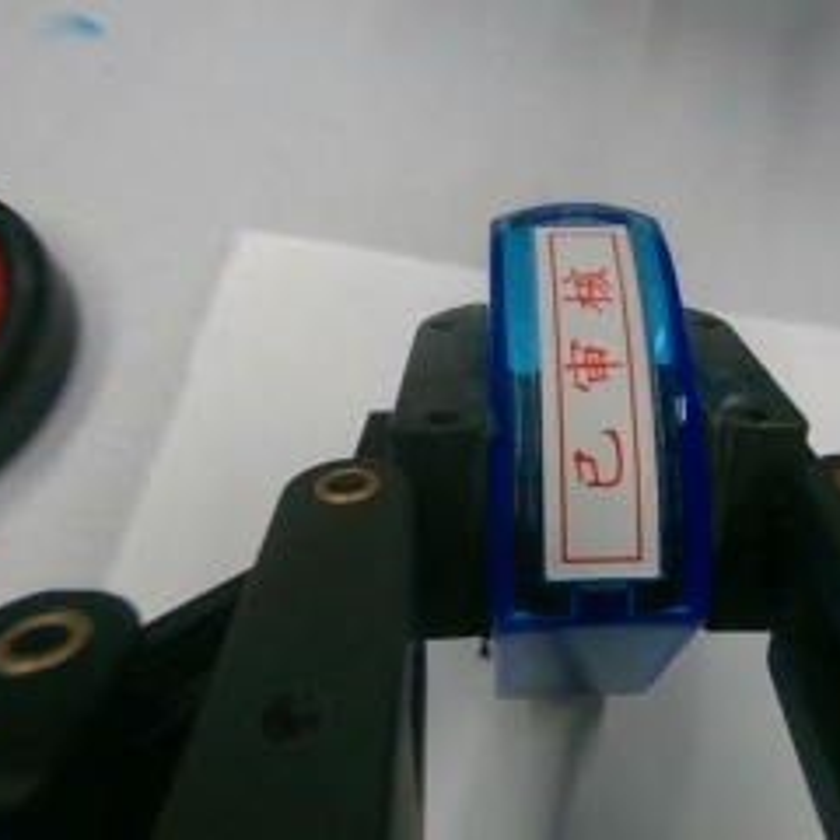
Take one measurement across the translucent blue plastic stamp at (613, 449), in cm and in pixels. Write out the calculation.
Actual size ≈ 2.3 cm
Edges: (495, 449), (701, 449)
Size in the image = 701 - 495 = 206 px
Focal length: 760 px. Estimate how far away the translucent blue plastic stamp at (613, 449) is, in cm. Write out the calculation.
Depth = focal length * actual size / size in the image = 760 * 2.3 / 206 = 8.5 cm
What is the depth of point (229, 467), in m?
0.131
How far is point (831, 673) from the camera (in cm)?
7.6
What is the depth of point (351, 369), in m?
0.140
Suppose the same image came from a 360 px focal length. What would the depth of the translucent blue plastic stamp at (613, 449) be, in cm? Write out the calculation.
Depth = focal length * actual size / size in the image = 360 * 2.3 / 206 = 4.0 cm
